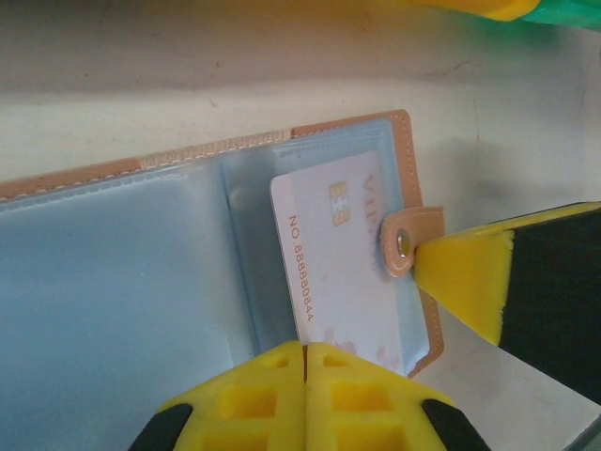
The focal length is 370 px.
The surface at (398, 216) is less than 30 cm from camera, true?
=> Yes.
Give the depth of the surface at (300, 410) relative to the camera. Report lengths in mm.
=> Depth: 61 mm.
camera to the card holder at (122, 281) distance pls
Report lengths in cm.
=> 8.4 cm, roughly.
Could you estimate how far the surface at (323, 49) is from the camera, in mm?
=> 124 mm, roughly.
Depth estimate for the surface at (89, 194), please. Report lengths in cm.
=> It's roughly 8.1 cm from the lens.
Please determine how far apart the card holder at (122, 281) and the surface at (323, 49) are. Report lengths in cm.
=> ~9.5 cm
